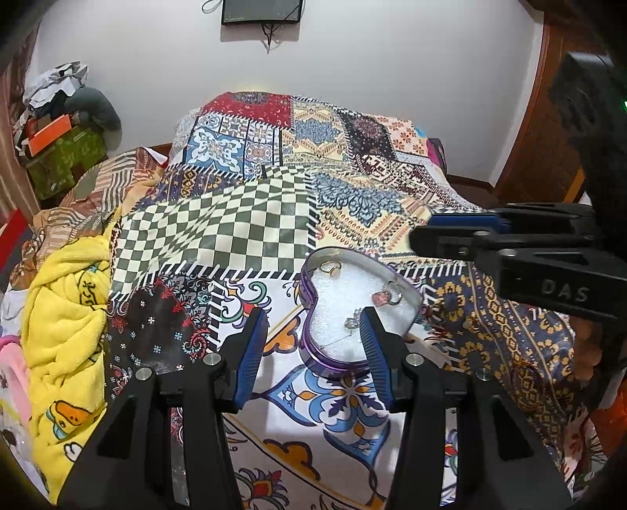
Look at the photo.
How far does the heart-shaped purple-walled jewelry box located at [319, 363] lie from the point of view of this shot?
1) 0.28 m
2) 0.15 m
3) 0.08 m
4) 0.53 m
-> 2)
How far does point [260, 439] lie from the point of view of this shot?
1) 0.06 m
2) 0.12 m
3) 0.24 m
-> 2)
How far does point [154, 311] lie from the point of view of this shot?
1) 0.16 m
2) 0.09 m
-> 1)
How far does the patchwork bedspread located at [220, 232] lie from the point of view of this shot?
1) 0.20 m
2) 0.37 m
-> 1)
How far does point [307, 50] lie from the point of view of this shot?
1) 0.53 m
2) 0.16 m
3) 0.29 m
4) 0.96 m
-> 4)
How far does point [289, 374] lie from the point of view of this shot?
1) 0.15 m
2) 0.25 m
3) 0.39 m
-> 1)
